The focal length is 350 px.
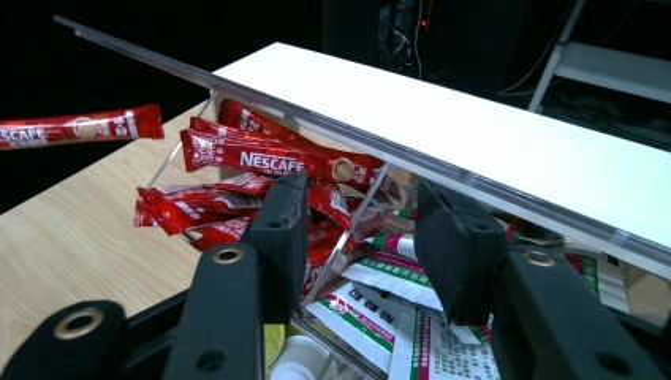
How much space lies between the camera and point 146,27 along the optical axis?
3.149 ft

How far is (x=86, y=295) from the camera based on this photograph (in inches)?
15.53

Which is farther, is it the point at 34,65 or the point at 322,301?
the point at 34,65

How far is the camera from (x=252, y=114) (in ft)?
0.737

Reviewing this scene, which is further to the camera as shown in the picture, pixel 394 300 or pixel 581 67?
pixel 581 67

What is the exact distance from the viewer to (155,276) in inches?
16.08

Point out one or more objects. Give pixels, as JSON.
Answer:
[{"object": "raised clear lid", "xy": [333, 119]}]

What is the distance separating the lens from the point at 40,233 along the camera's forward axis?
0.463 m

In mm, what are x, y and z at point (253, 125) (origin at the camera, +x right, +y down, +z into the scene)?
(-53, -42, 225)

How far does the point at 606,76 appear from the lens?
1.426 meters

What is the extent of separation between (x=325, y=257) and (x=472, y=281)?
9.6 cm

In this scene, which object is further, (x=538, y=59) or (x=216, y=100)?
(x=538, y=59)

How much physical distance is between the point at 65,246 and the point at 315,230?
0.433m

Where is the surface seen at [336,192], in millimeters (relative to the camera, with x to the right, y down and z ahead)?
(1, 1, 181)

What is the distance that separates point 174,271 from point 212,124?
0.273m

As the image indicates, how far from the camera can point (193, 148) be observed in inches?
7.98

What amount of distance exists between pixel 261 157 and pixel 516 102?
1.873 metres

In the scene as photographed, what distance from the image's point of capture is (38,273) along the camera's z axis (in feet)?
1.376
